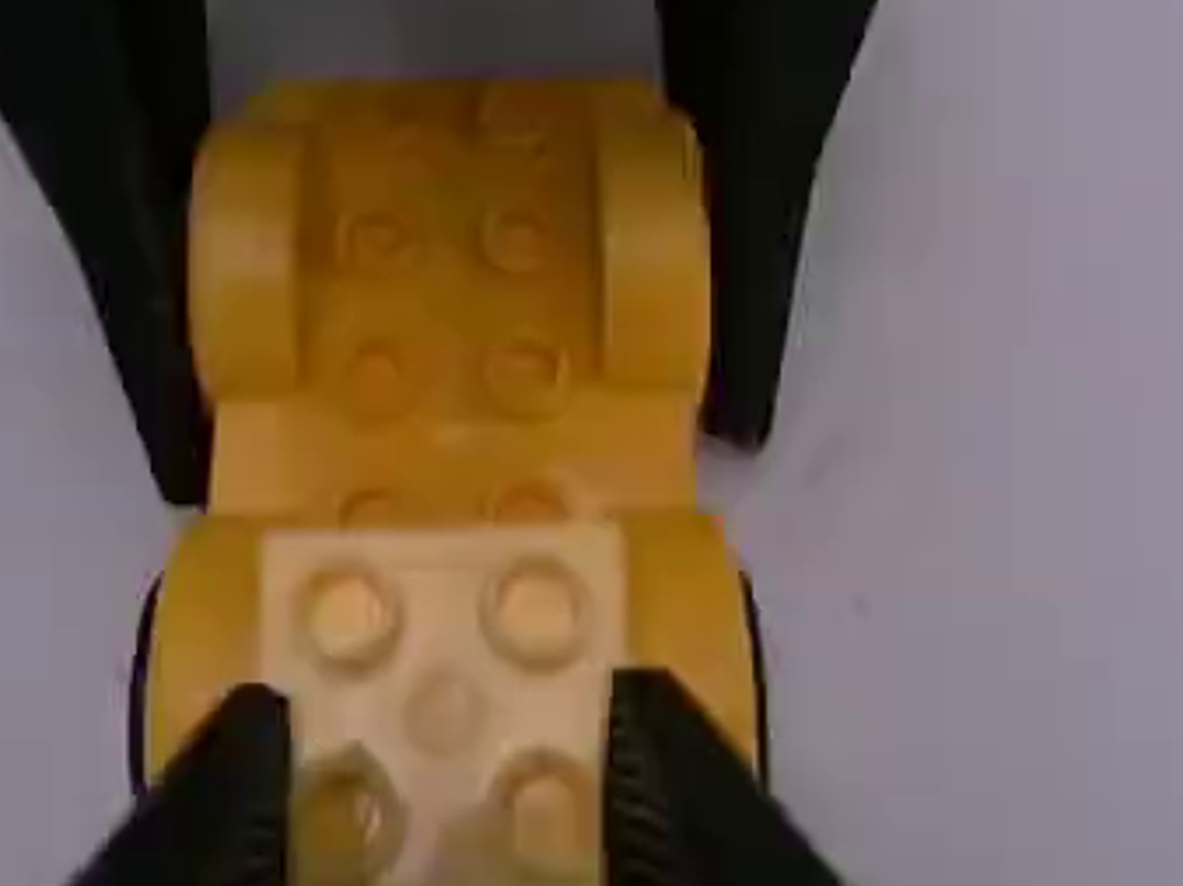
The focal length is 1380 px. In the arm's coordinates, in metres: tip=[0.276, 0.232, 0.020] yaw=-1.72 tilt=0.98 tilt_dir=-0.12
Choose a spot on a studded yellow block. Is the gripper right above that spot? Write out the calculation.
Studded yellow block: pixel (449, 278)
Where the gripper would land: (471, 801)
Offset right in the picture ≈ -0.002 m
Offset up in the picture ≈ 0.055 m
Picture right, in the arm's axes = (cos(yaw), sin(yaw)) = (cos(-1.72), sin(-1.72)) = (-0.149, -0.989)
Picture up, in the arm's axes = (-sin(yaw), cos(yaw)) = (0.989, -0.149)
Move = offset right · picture right + offset up · picture up = -0.002 · (-0.149, -0.989) + 0.055 · (0.989, -0.149) = (0.055, -0.006) m
New position = tip + move = (0.276, 0.232) + (0.055, -0.006) = (0.331, 0.226) m
Length of the move = √(0.055² + (-0.006)²) = 0.055 m
Lined up (within 0.02 m)? 0.055 ≥ 0.02, so no
